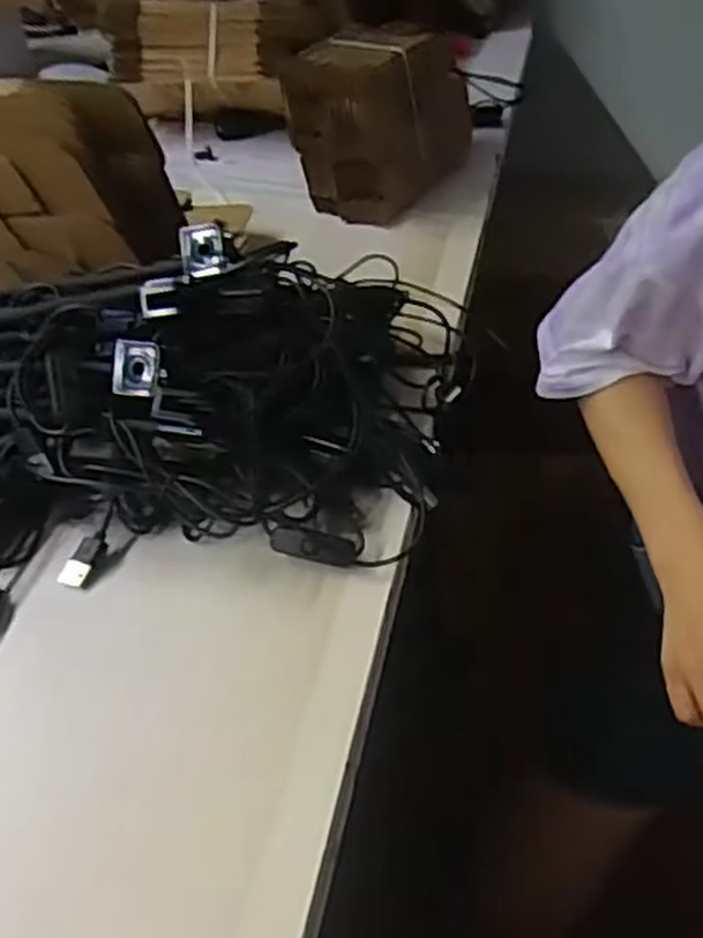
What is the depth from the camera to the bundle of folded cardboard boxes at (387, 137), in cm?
85.2
